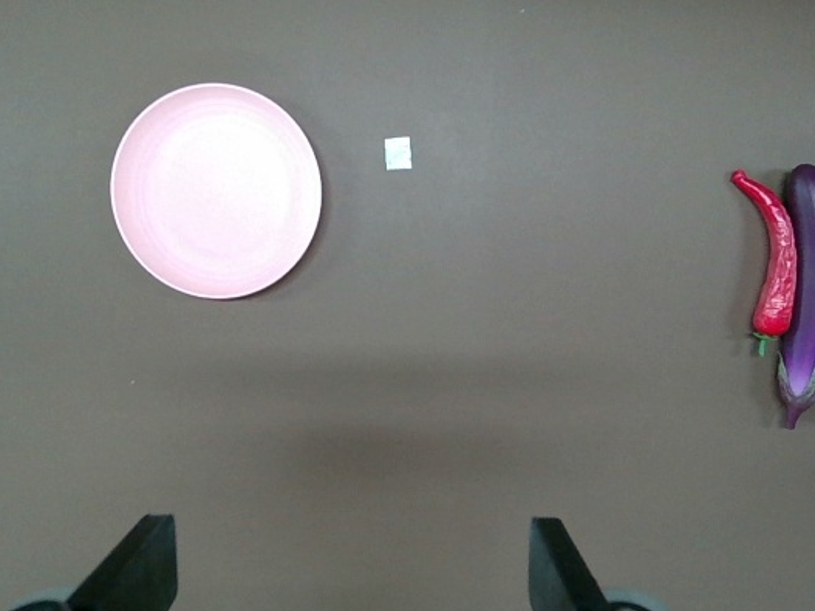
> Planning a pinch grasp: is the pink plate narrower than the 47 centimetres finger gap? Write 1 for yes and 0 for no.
1
